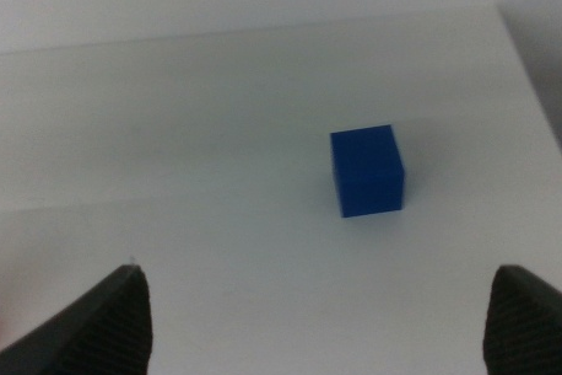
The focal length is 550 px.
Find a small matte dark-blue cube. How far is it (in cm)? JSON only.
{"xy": [368, 171], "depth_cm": 41.2}
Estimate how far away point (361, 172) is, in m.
0.41
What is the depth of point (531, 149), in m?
0.48
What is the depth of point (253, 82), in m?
0.57
